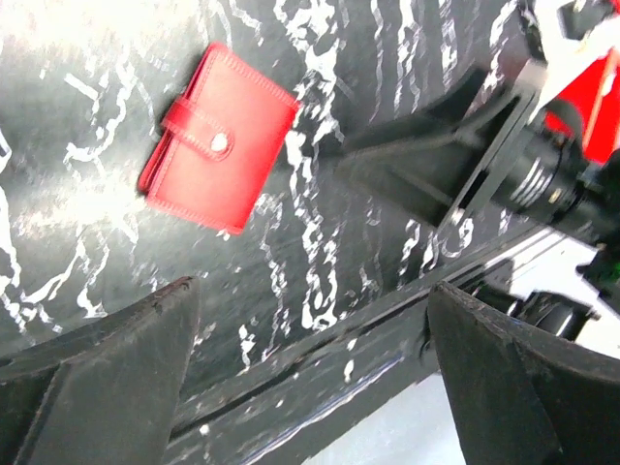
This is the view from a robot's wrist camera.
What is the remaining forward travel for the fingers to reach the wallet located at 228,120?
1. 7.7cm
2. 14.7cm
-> 2. 14.7cm
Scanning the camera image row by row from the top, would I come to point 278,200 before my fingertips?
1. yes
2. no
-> 1. yes
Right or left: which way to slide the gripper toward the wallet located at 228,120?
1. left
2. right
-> 1. left
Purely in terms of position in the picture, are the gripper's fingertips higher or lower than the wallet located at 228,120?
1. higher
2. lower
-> 2. lower
